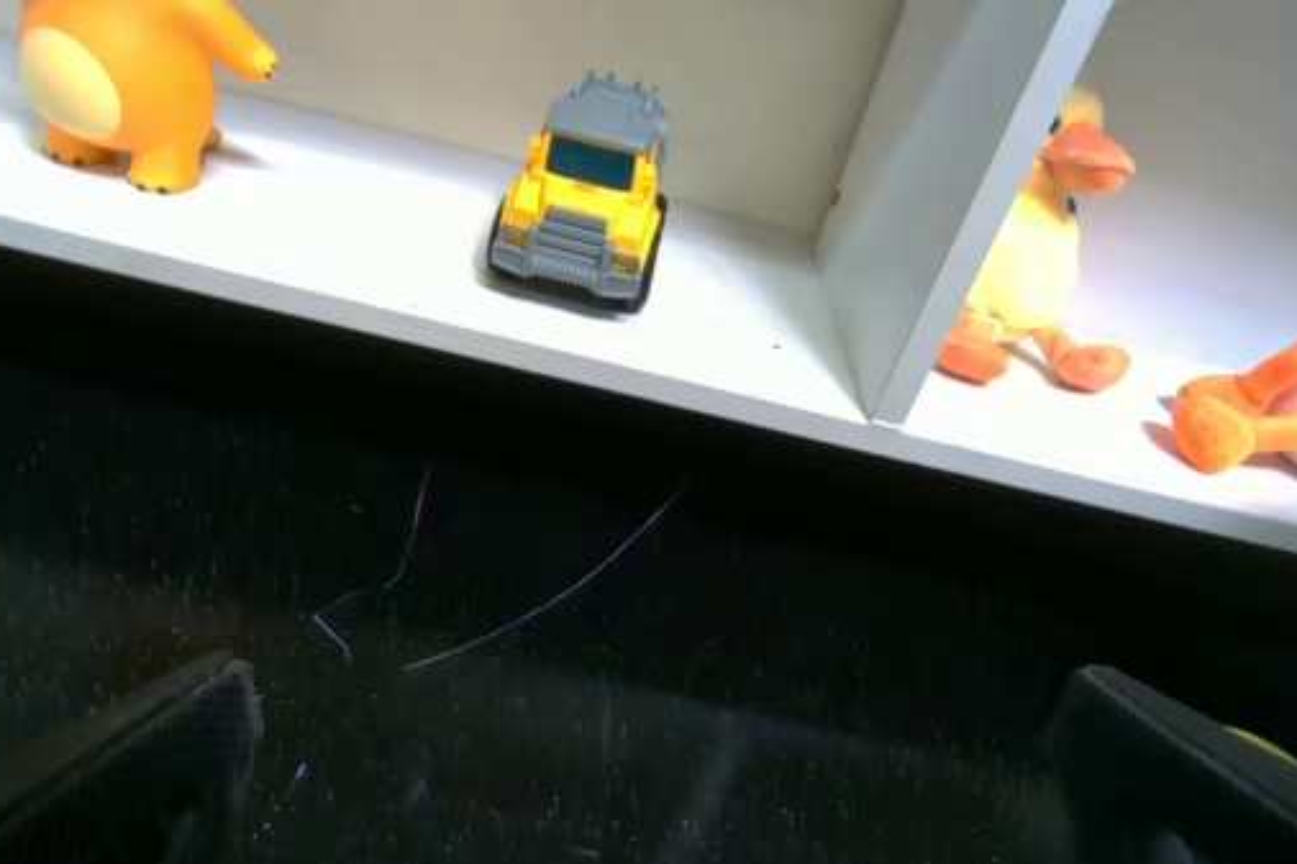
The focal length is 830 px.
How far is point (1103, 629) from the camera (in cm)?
38.8
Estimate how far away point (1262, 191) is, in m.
0.38
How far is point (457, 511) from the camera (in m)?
0.36
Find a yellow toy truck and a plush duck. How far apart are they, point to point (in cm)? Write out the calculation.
Yellow toy truck: at (585, 206), depth ≈ 29.5 cm
Plush duck: at (1018, 298), depth ≈ 34.3 cm
Offset across the image ≈ 18.0 cm
Depth offset = 34.3 - 29.5 = 4.8 cm
Straight-line distance = sqrt(offset across the image^2 + depth offset^2) = sqrt(18.0^2 + 4.8^2) = 18.6 cm
